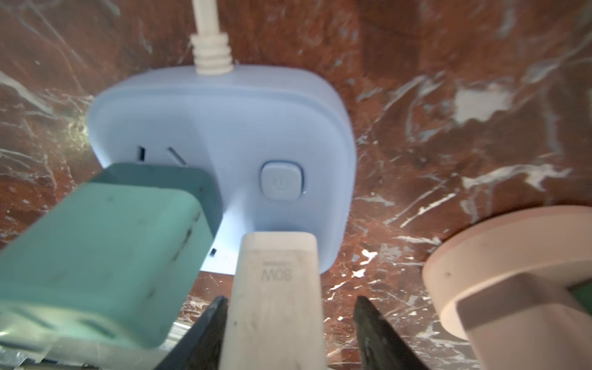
### Work out how far point (208, 279) is from the camera's viewpoint. Measure in mm. Just the number.
192

### how far away is point (211, 316) from the camera in this shot
Measure in mm. Just the number.
78

### What's the z-distance of point (257, 45) from the camera? Measure in mm. Just the number.
78

### So how far is point (491, 158) from point (367, 151)? Measure in mm. Just the number.
56

### Between point (254, 333) and point (367, 151), which is further from where the shot was taken?
point (367, 151)

